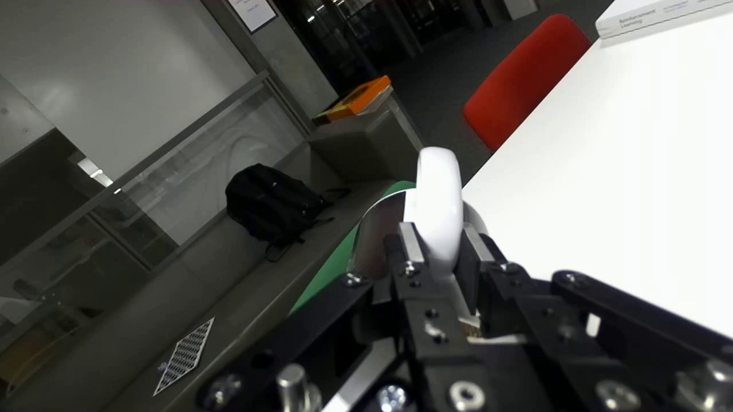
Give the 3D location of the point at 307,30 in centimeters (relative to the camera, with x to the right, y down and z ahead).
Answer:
(-77.9, -256.0, 570.7)

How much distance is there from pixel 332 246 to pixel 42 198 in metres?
1.719

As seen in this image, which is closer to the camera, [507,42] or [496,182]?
[496,182]

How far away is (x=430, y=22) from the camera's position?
17.231 feet

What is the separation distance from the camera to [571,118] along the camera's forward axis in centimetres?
62.3

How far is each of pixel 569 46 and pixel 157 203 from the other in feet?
7.424

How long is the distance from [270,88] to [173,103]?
59.3 cm

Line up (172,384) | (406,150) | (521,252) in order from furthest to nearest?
(406,150)
(172,384)
(521,252)

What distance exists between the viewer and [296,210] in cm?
187.3

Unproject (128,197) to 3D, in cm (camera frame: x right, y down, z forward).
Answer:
(-135.2, -4.6, 228.4)

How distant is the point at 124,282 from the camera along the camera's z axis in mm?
2196

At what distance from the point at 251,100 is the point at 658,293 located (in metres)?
2.546

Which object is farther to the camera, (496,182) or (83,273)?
(83,273)

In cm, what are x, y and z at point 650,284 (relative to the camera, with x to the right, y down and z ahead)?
(24.9, 6.8, 33.7)

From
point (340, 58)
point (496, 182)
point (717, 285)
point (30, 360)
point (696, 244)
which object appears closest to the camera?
point (717, 285)

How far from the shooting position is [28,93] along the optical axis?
206.1 cm

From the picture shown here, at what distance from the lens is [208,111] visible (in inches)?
97.81

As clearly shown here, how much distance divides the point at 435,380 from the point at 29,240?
267.5 centimetres

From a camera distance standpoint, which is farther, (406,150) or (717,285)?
(406,150)

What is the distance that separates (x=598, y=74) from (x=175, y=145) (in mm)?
2233

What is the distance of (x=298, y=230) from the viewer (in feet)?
5.983

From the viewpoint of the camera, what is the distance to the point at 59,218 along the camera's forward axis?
2.146 m

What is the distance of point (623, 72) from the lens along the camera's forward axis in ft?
2.093
